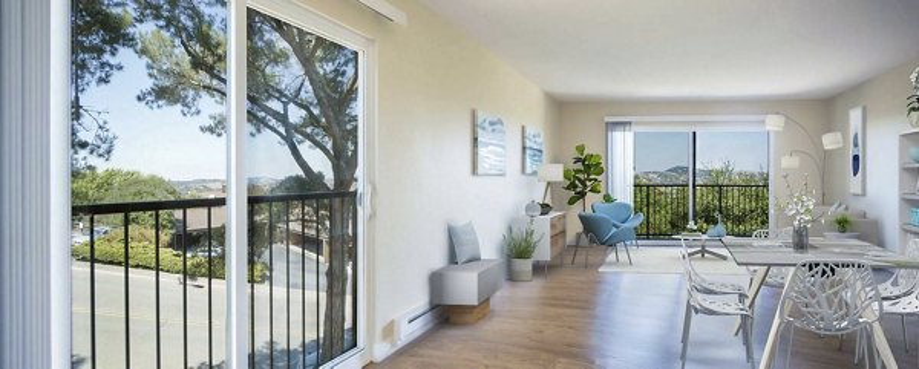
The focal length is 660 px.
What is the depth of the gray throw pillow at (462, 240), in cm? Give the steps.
Edge pixels: (461, 223), (467, 262)
Physical size ≈ 31.8 cm
Apparent size = sqrt((467 - 461)^2 + (262 - 223)^2) = 39 px
Depth = focal length * physical size / apparent size = 660 * 31.8 / 39 = 538.2 cm
